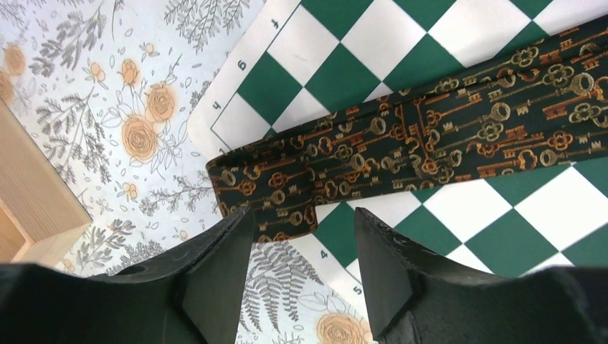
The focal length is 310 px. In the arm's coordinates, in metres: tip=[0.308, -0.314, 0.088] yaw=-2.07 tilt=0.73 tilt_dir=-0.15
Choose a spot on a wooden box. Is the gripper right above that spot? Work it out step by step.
Wooden box: pixel (45, 218)
Where the gripper would land: (331, 183)
Gap right in the image ≈ -0.263 m
Gap up in the image ≈ -0.048 m
Image right, in the arm's axes = (cos(yaw), sin(yaw)) = (cos(-2.07), sin(-2.07)) = (-0.479, -0.878)
Image up, in the arm's axes = (-sin(yaw), cos(yaw)) = (0.878, -0.479)
Move = gap right * image right + gap up * image up = -0.263 * (-0.479, -0.878) + (-0.048) * (0.878, -0.479) = (0.084, 0.254) m
Target = tip + move = (0.308, -0.314) + (0.084, 0.254) = (0.392, -0.060) m
Length of the move = sqrt(0.084^2 + 0.254^2) = 0.268 m
Lined up (within 0.02 m)? 0.268 >= 0.02, so no
